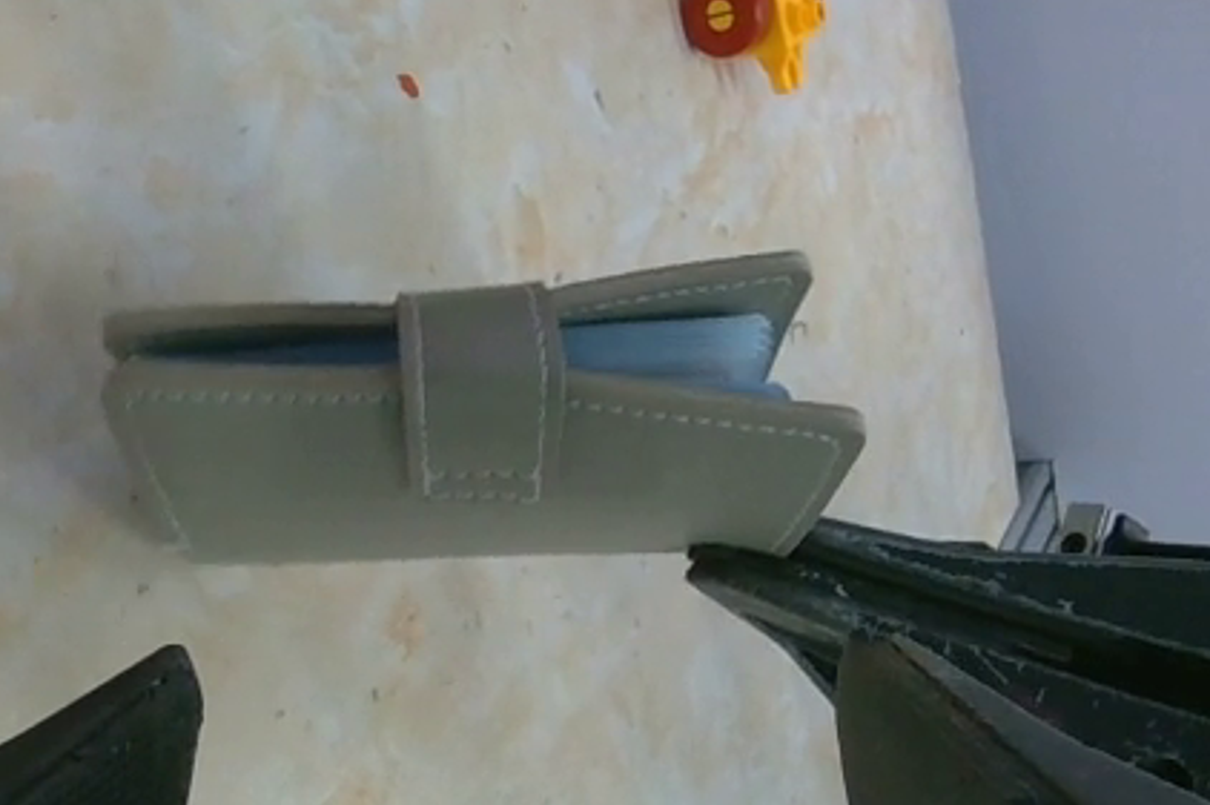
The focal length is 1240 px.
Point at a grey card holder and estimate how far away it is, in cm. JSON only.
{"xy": [451, 422], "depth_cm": 17.1}
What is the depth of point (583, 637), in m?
0.35
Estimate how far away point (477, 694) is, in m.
0.31
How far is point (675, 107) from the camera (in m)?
0.40
